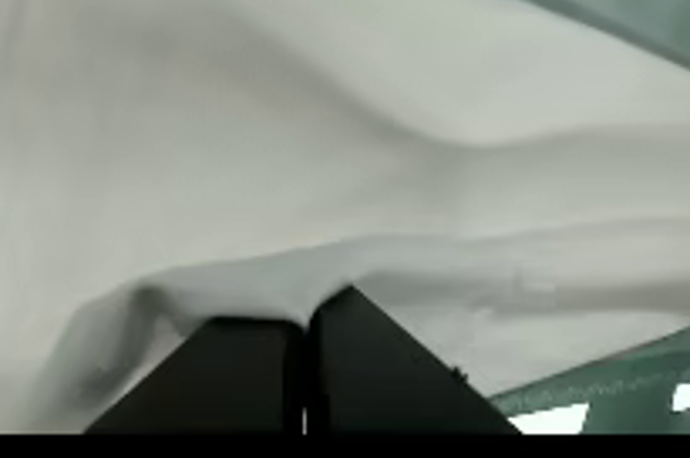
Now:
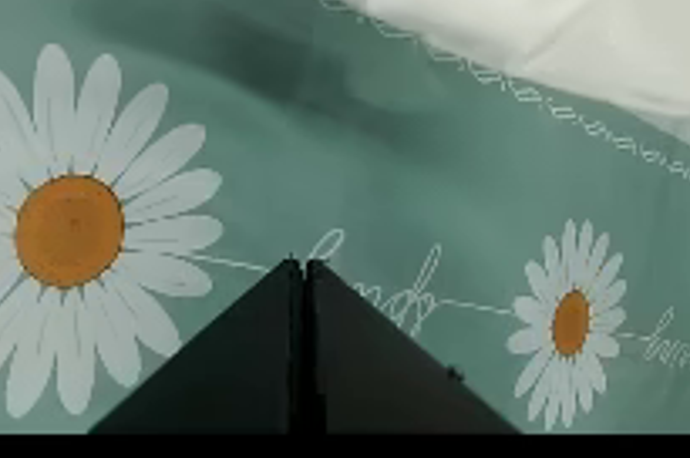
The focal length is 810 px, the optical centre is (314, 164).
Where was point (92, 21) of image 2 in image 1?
out of view
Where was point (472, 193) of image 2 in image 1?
out of view
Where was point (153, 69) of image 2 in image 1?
out of view
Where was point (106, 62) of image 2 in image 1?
out of view
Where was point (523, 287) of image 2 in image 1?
out of view
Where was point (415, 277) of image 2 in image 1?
out of view
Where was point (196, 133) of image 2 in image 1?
out of view
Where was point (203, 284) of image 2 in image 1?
out of view
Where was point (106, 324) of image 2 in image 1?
out of view
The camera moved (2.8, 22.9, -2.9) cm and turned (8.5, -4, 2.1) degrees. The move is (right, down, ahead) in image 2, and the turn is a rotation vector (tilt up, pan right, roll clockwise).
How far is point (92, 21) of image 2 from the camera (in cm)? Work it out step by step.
Match in image 1: out of view, so can't triangulate
Estimated depth ≈ 26.8 cm
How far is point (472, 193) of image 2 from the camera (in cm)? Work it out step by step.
Match in image 1: out of view, so can't triangulate
Estimated depth ≈ 40.3 cm
